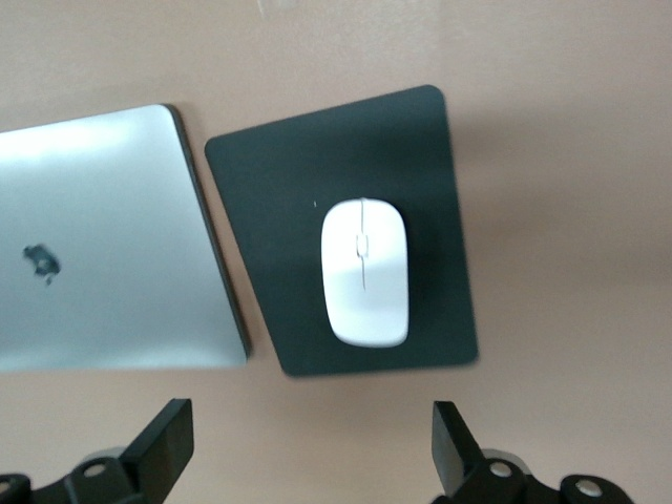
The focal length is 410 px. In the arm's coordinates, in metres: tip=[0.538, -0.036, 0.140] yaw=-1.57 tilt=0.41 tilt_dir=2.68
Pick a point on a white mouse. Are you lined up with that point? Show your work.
White mouse: pixel (364, 256)
Spot straight below the gripper: (358, 268)
Gap right in the image: about 0.004 m
Gap up in the image: about 0.008 m
Image right, in the arm's axes = (cos(yaw), sin(yaw)) = (cos(-1.57), sin(-1.57)) = (0.001, -1.000)
Image up, in the arm's axes = (-sin(yaw), cos(yaw)) = (1.000, 0.001)
Move = gap right * image right + gap up * image up = 0.004 * (0.001, -1.000) + 0.008 * (1.000, 0.001) = (0.008, -0.004) m
New position = tip + move = (0.538, -0.036) + (0.008, -0.004) = (0.546, -0.040) m
Length of the move = sqrt(0.008^2 + (-0.004)^2) = 0.009 m
Lined up (within 0.02 m)? 0.009 < 0.02, so yes
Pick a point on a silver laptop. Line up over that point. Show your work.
Silver laptop: pixel (112, 278)
Spot straight below the gripper: (358, 268)
Gap right in the image: about -0.200 m
Gap up in the image: about -0.028 m
Image right, in the arm's axes = (cos(yaw), sin(yaw)) = (cos(-1.57), sin(-1.57)) = (0.001, -1.000)
Image up, in the arm's axes = (-sin(yaw), cos(yaw)) = (1.000, 0.001)
Move = gap right * image right + gap up * image up = -0.200 * (0.001, -1.000) + (-0.028) * (1.000, 0.001) = (-0.028, 0.200) m
New position = tip + move = (0.538, -0.036) + (-0.028, 0.200) = (0.510, 0.164) m
Length of the move = sqrt((-0.028)^2 + 0.200^2) = 0.202 m
Lined up before the move (within 0.02 m)? 0.202 >= 0.02, so no
